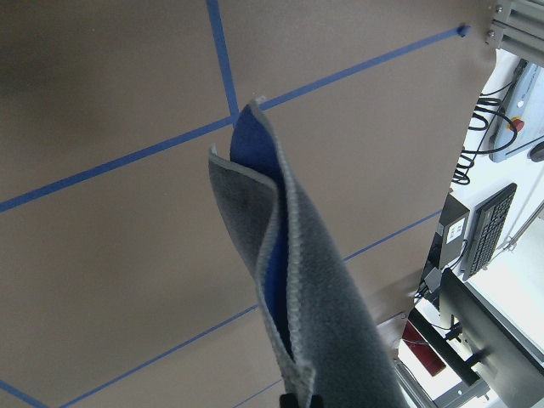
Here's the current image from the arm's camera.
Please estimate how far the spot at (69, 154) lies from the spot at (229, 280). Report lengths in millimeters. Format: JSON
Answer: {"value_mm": 324}
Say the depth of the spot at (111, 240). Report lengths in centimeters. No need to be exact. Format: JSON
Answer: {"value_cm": 46}
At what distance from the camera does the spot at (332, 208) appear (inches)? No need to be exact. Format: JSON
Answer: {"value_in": 25}
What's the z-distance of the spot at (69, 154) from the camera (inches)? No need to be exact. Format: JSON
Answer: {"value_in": 14}
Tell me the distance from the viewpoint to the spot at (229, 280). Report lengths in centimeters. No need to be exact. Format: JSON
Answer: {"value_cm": 62}
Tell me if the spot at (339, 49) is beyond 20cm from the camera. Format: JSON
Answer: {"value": true}
